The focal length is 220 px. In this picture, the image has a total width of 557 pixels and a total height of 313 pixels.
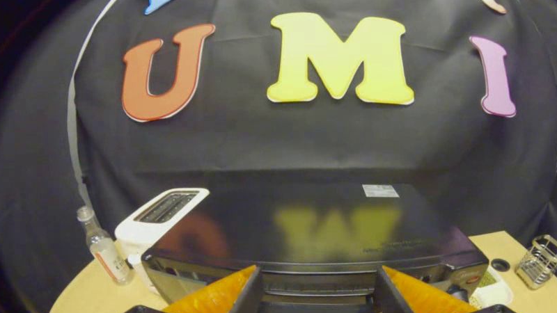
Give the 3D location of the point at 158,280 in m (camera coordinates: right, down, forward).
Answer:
(-0.131, 0.132, 0.167)

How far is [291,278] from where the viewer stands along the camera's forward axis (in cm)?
14.3

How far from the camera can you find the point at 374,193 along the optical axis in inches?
11.31

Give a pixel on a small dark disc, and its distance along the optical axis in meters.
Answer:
[500, 264], 0.241 meters

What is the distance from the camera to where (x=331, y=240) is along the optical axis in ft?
0.601

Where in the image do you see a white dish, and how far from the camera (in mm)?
(491, 293), 173 mm

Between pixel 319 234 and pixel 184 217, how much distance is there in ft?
0.539

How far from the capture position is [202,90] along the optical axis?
51.7 centimetres

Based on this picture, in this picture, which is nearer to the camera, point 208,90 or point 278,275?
point 278,275

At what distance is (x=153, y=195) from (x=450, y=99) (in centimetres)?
85.9

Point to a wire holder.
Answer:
[537,263]

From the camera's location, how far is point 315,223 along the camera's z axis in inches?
8.53

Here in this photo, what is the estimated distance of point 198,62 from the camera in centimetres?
50.6

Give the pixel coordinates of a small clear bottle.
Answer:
[104,253]

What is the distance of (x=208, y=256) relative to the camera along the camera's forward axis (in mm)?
170

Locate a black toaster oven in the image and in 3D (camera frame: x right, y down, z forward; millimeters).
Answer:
(315, 231), at (34, 82, 201)

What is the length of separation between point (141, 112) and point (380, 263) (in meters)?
0.665

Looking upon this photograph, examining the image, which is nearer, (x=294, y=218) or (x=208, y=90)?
(x=294, y=218)

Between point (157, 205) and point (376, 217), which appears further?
point (157, 205)

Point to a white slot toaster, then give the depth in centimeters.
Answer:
(166, 213), 33.7 centimeters

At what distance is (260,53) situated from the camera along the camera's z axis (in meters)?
0.492

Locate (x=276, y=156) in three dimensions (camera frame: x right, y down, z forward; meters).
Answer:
(-0.006, 0.001, 0.518)

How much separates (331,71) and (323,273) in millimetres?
479
